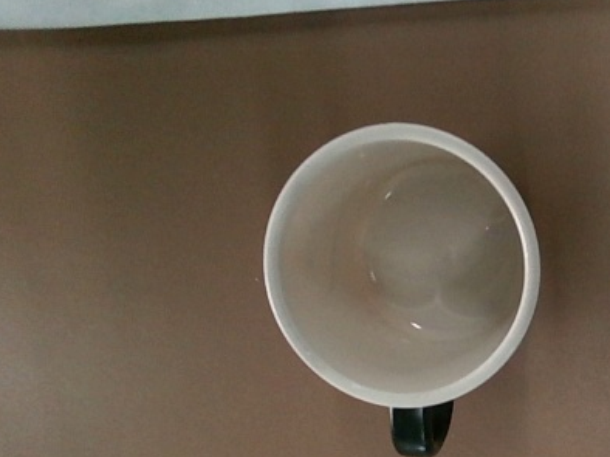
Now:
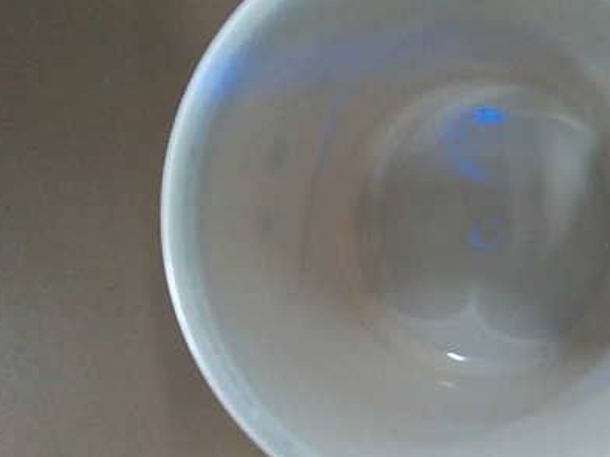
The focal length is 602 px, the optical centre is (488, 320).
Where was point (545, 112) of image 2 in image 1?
[473, 178]
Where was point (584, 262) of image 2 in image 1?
[503, 268]
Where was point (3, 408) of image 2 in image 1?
[162, 373]
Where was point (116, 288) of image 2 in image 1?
[224, 298]
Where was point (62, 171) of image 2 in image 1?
[190, 229]
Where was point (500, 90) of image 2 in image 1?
[444, 167]
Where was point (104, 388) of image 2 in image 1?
[219, 358]
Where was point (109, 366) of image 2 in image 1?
[222, 345]
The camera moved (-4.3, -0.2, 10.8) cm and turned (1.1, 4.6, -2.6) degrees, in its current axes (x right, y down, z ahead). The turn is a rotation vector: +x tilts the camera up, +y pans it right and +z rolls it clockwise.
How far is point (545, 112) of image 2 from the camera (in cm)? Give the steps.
In image 1: (473, 178)
Lens distortion: small
With the camera's turn undone = (473, 178) rotated by (-1.1, -4.6, 2.6) degrees = (431, 188)
Parallax in x = 431 - 545 = -114 px
Pixels from centre = 431 - 488 = -57 px
Depth = (focal length × move right - pixels from centre × move ahead) / parallax = (602 × (-4.3) - (-57) × 10.8) / (-114) = (-2588.6 - (-615.6)) / (-114) = -1973 / (-114) = 17.3 cm
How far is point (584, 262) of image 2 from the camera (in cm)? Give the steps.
In image 1: (503, 268)
Lens distortion: small
With the camera's turn undone = (503, 268) rotated by (-1.1, -4.6, 2.6) degrees = (457, 279)
Parallax in x = 457 - 584 = -127 px
Pixels from centre = 457 - 488 = -31 px
Depth = (focal length × move right - pixels from centre × move ahead) / parallax = (602 × (-4.3) - (-31) × 10.8) / (-127) = (-2588.6 - (-334.8)) / (-127) = -2253.8 / (-127) = 17.7 cm
